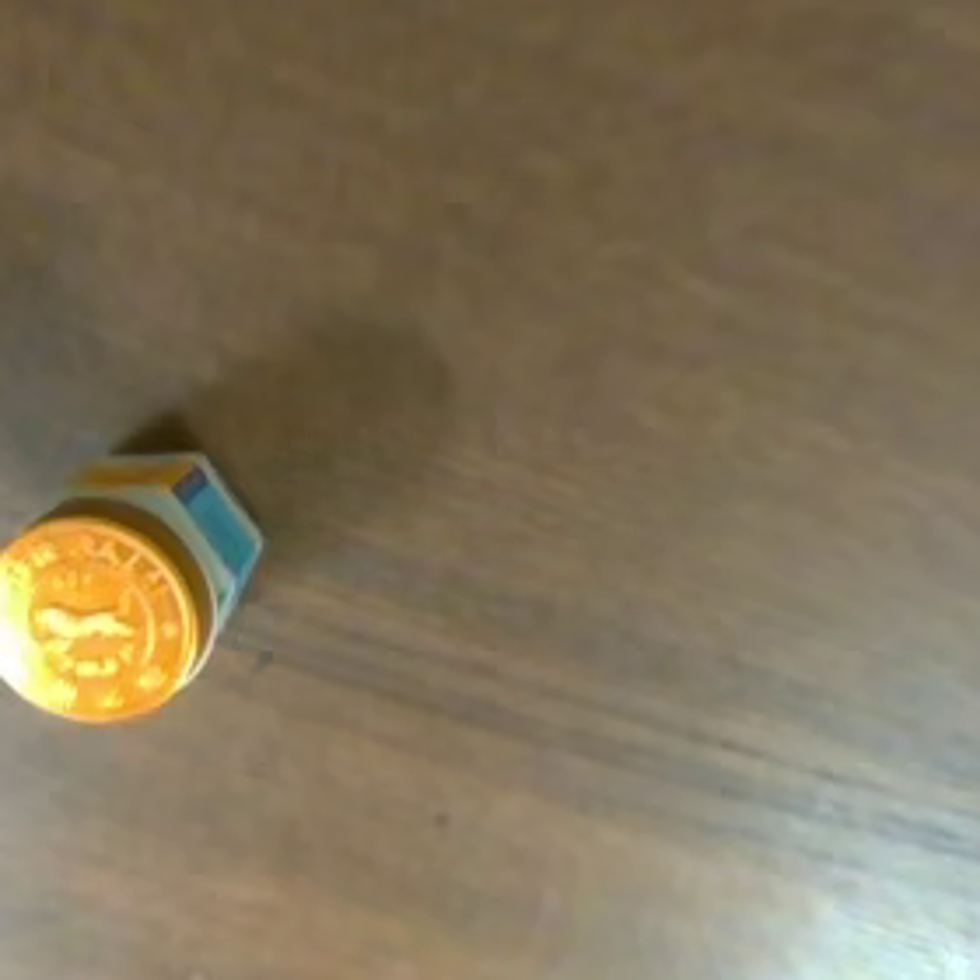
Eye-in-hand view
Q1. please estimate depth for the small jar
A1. roughly 19.6 cm

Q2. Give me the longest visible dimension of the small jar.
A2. roughly 5.6 cm

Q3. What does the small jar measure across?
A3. roughly 3.6 cm

